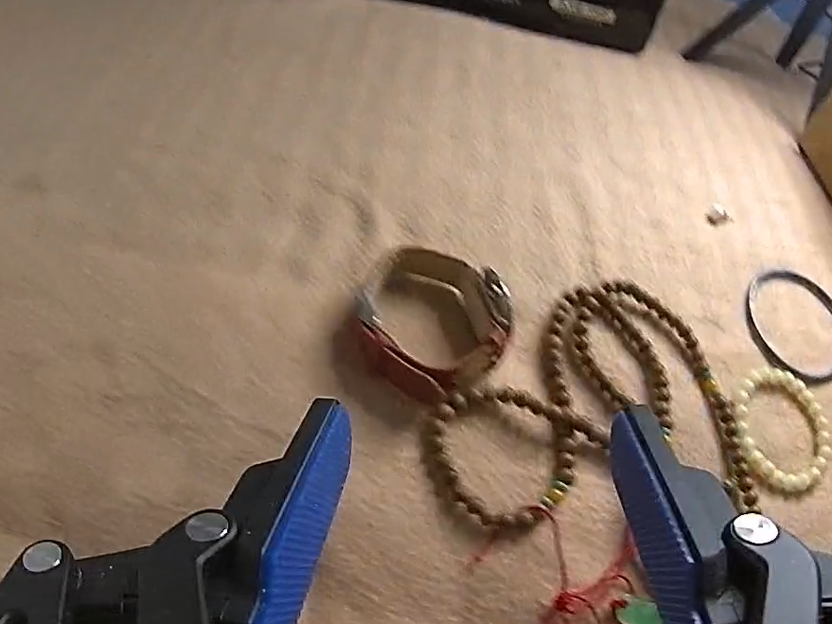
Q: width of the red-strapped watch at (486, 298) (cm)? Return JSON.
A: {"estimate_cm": 5.7}
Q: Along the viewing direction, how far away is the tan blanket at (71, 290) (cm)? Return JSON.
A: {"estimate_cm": 20.2}
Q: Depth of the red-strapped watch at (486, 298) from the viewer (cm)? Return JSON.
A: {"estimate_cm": 22.7}
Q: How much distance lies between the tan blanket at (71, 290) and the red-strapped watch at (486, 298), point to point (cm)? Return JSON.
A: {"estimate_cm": 17.5}
